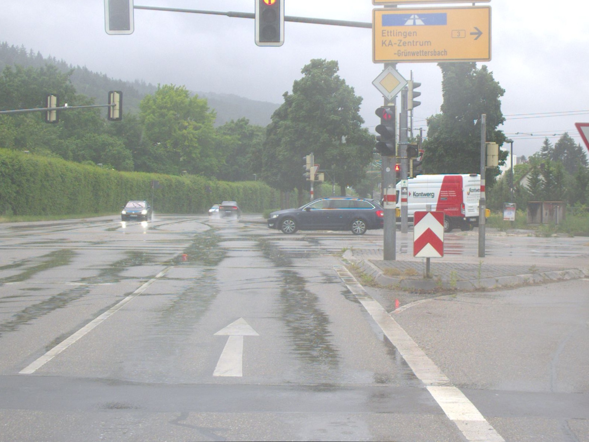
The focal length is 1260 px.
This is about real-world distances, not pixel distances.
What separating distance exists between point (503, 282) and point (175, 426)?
13.4 m

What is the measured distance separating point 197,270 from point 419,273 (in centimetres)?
477

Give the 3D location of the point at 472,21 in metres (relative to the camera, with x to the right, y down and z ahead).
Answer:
(3.88, -4.31, 27.52)

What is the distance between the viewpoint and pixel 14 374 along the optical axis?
10.5 m

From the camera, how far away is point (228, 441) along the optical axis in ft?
25.8

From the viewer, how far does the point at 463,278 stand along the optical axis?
67.0 feet

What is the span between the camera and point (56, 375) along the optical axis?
10508 millimetres

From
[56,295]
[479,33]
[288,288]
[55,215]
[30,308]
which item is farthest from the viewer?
[55,215]

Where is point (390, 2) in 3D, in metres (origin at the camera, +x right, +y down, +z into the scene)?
(2.10, -4.79, 27.84)

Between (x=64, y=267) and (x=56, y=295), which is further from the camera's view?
(x=64, y=267)

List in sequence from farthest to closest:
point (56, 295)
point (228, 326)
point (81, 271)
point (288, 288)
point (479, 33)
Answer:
point (479, 33), point (81, 271), point (288, 288), point (56, 295), point (228, 326)

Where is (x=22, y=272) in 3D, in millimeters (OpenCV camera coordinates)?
(-5008, 937, 23211)

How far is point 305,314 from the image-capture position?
2077cm

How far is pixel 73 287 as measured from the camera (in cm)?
1964

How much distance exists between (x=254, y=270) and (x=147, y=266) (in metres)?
2.25

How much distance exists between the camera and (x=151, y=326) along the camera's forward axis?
561 inches

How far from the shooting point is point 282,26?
27873mm

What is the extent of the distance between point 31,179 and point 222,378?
6545 cm

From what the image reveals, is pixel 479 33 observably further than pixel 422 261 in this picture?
Yes

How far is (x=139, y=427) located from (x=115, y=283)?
1253cm

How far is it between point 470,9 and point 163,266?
886 centimetres

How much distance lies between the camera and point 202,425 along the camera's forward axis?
8279 mm

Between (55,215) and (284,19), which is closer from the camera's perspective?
(284,19)
